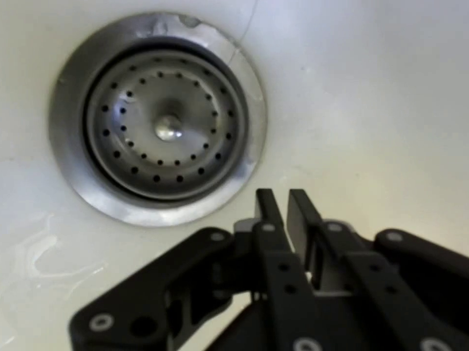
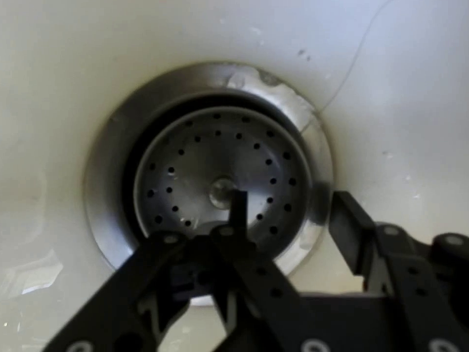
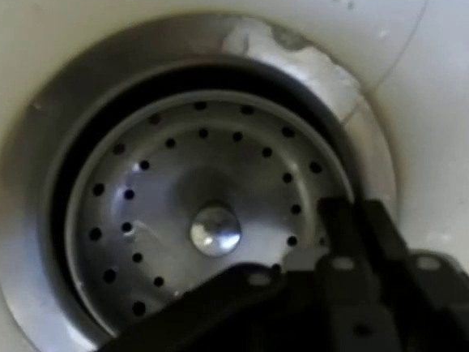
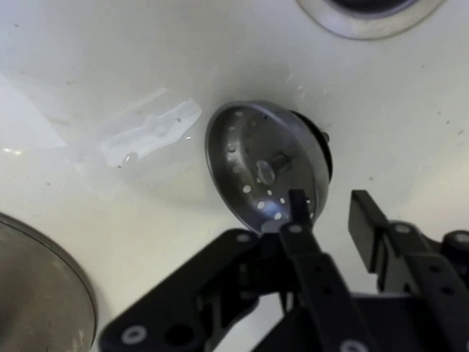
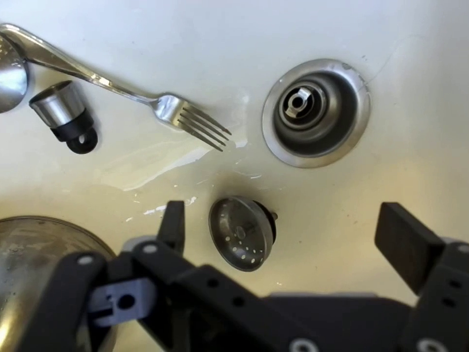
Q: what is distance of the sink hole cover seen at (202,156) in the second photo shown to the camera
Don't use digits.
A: Fifteen centimetres
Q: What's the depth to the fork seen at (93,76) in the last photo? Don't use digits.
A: Thirty-one centimetres
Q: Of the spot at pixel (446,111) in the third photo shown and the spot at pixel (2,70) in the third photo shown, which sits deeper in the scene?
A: The spot at pixel (446,111) in the third photo shown
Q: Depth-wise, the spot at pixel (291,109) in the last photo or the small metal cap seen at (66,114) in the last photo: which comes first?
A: The small metal cap seen at (66,114) in the last photo
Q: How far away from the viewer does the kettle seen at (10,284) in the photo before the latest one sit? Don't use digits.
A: Twenty centimetres
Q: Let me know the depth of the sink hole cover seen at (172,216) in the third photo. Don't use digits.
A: Sixteen centimetres
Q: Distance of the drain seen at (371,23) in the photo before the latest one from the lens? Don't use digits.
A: Twenty centimetres
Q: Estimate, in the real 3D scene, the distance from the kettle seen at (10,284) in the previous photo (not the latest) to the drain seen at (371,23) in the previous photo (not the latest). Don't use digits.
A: Twenty-four centimetres
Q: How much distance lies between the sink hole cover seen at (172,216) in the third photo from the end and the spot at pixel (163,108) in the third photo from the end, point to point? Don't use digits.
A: Three centimetres
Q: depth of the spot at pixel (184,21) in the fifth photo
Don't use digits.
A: Thirty centimetres
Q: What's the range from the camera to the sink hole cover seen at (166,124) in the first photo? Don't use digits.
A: Nineteen centimetres
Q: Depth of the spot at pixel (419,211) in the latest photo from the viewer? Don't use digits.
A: Forty-three centimetres
